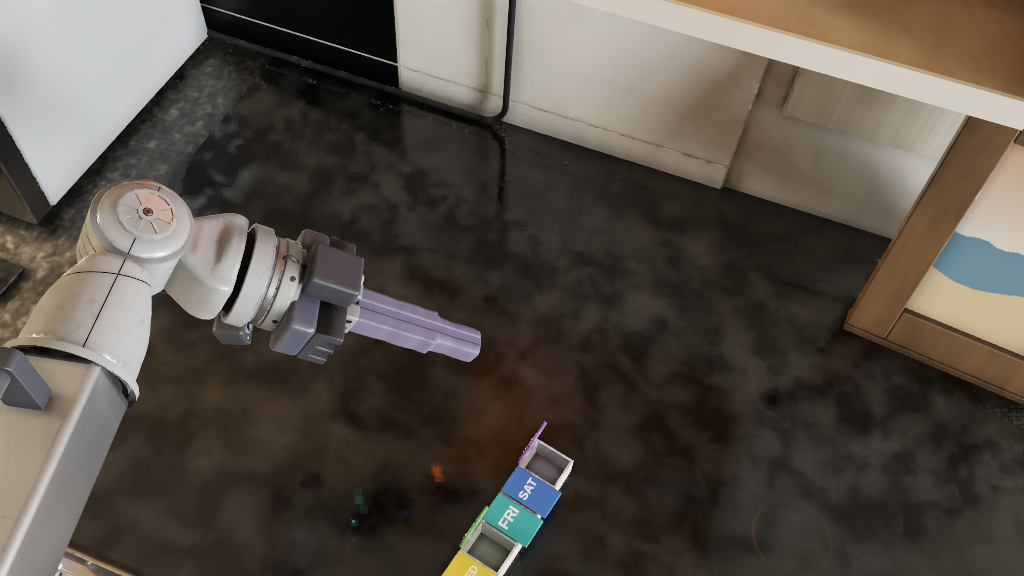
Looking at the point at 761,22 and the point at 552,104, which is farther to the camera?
the point at 552,104

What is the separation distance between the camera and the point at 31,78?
85.6cm

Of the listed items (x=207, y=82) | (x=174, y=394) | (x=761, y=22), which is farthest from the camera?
(x=207, y=82)

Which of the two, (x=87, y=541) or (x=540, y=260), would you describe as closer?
(x=87, y=541)

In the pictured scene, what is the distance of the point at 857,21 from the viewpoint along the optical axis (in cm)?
48.3

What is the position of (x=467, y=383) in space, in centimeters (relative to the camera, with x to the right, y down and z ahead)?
(-4.3, 9.1, 85.3)

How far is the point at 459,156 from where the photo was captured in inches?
40.17

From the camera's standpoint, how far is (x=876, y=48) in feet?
1.546

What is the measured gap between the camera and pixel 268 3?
1048mm

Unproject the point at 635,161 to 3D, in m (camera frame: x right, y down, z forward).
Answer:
(0.142, -0.146, 1.028)

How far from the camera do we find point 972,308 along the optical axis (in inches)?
33.18

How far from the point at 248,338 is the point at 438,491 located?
229 mm

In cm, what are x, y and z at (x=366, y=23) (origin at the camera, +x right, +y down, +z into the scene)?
(-16.6, -30.1, 101.5)

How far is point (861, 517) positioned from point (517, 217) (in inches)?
17.81

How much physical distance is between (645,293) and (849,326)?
21.1 cm

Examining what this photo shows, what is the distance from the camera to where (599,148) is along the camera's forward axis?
1.033 meters

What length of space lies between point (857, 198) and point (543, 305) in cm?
36.3

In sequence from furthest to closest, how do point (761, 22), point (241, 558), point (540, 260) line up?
point (540, 260) → point (241, 558) → point (761, 22)

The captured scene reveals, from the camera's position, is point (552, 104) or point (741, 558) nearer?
point (741, 558)

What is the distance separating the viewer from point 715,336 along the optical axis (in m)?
0.899

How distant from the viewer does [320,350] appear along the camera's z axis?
60.3 cm

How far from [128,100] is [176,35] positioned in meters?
0.104

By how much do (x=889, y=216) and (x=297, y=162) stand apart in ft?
2.144
